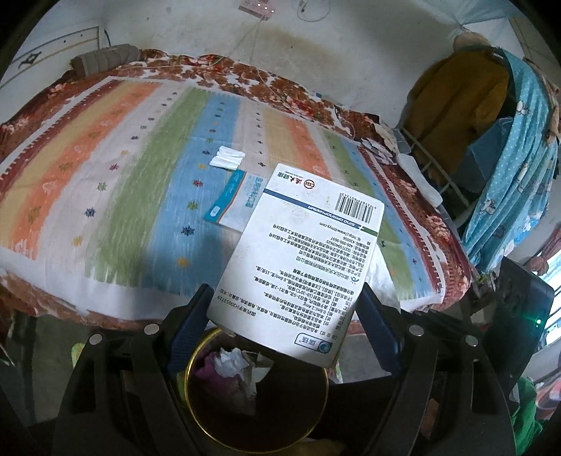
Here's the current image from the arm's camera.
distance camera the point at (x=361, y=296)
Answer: Approximately 0.103 m
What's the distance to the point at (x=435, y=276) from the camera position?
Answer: Approximately 0.569 m
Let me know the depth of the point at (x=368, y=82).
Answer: Approximately 1.040 m
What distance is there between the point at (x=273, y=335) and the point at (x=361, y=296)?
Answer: Approximately 0.048 m
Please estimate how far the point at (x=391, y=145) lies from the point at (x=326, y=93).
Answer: Approximately 0.518 m
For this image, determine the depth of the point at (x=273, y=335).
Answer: Approximately 0.095 m
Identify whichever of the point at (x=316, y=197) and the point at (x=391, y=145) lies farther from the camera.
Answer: The point at (x=391, y=145)
